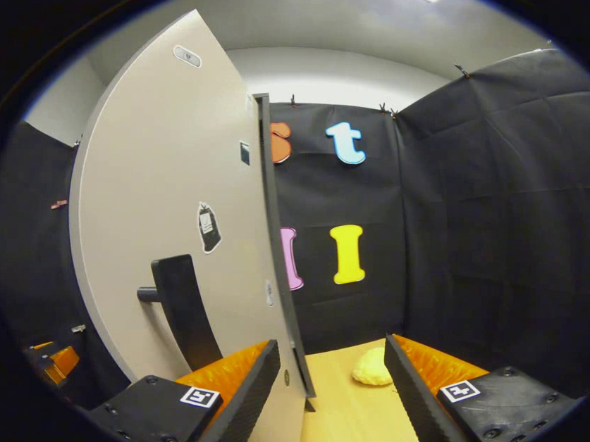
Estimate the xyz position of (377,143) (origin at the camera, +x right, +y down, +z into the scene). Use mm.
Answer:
(386, -440, 998)

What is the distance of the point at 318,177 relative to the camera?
934 mm

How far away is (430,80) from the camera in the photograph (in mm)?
1152

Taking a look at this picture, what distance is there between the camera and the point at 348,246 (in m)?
0.936

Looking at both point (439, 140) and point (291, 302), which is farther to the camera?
point (439, 140)

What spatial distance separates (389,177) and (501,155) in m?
0.560

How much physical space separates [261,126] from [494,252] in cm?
78.0

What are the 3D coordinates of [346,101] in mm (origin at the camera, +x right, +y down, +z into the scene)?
(240, -715, 1018)

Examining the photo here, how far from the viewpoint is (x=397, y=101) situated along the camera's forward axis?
107.2 centimetres

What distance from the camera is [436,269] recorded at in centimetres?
78.5

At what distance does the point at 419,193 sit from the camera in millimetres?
892

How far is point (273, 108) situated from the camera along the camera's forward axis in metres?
0.927

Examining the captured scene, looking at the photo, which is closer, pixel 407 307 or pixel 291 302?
pixel 291 302

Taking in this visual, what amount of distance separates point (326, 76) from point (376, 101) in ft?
1.065

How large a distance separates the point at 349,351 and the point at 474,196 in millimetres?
792

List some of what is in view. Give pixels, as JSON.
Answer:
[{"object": "door", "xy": [175, 205]}, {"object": "table", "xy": [344, 431]}]

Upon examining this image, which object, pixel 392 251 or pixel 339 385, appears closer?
pixel 339 385

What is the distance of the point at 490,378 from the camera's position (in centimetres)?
4.3
